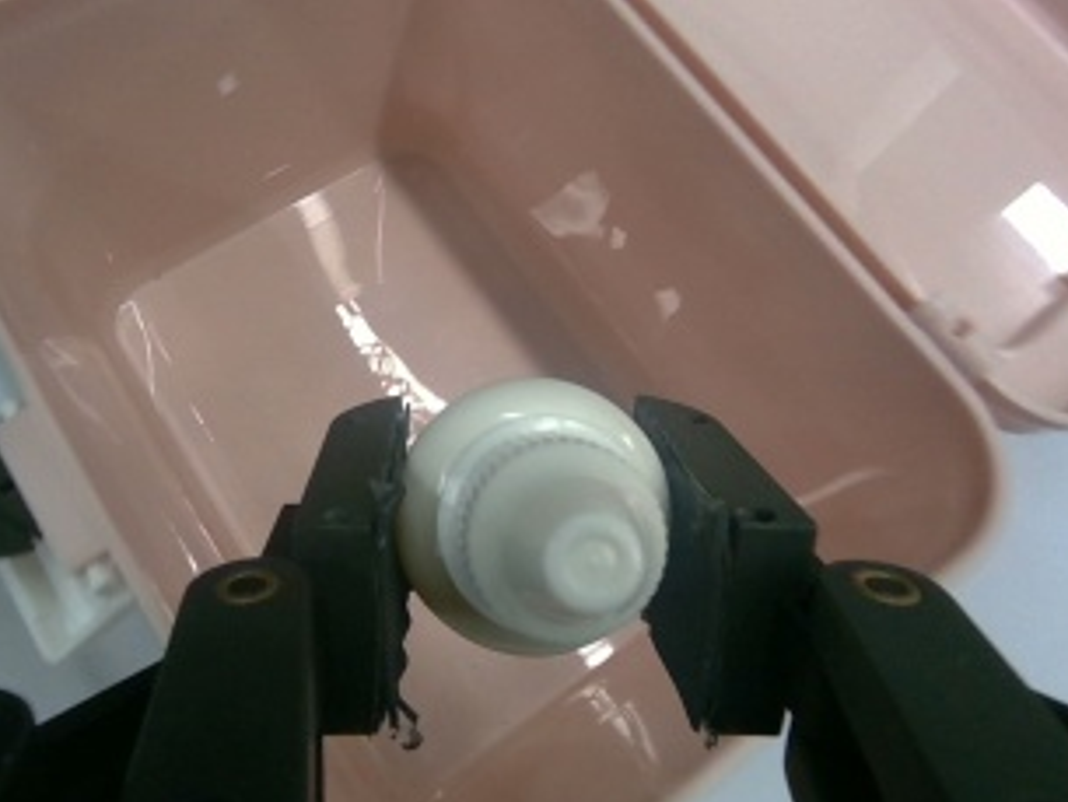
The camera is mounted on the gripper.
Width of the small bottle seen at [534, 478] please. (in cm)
2.8 cm
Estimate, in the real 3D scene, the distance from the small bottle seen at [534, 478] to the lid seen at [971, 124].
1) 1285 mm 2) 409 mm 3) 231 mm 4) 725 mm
3) 231 mm
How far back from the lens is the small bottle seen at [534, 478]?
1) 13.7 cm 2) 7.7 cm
2) 7.7 cm
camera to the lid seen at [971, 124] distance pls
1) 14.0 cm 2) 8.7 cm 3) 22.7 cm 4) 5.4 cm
3) 22.7 cm
